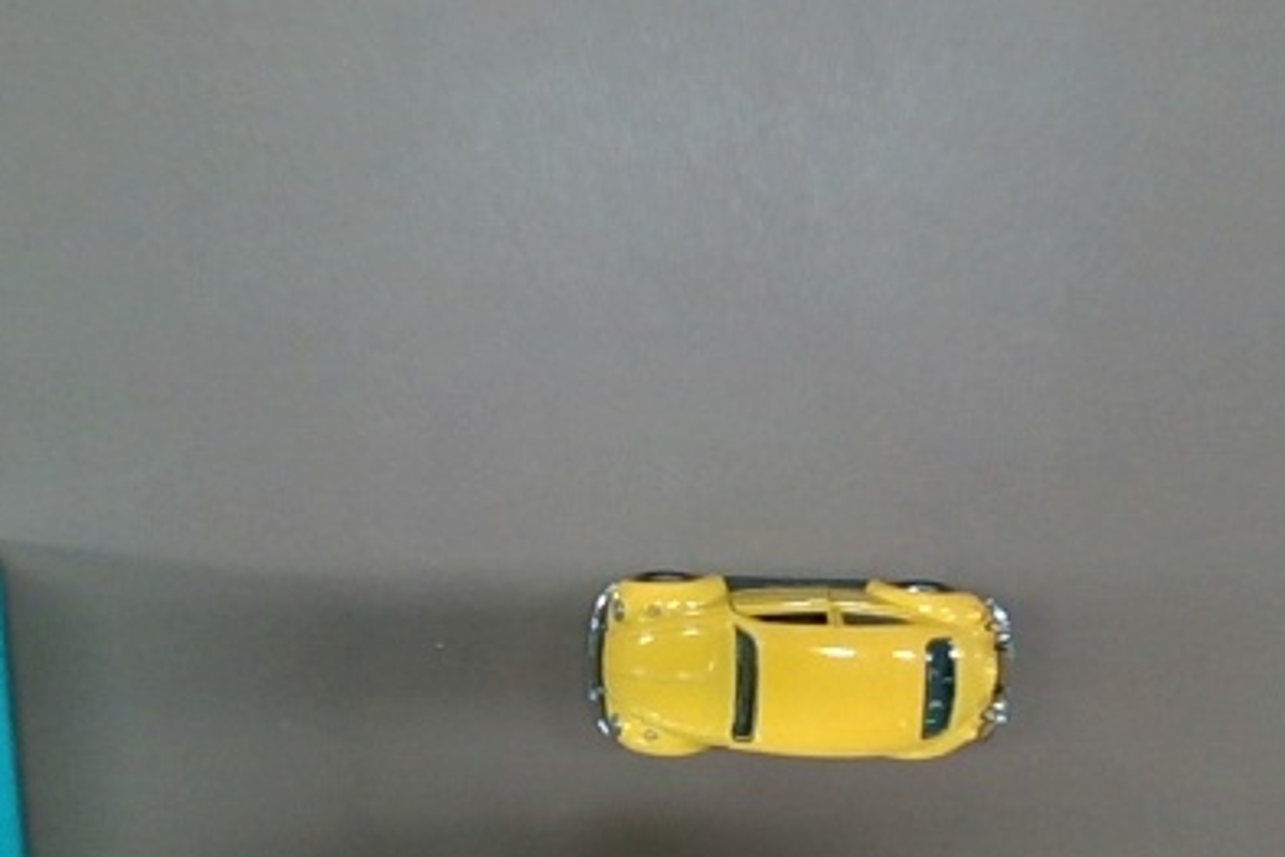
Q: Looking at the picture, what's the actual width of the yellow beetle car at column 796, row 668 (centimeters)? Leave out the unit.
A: 4.7
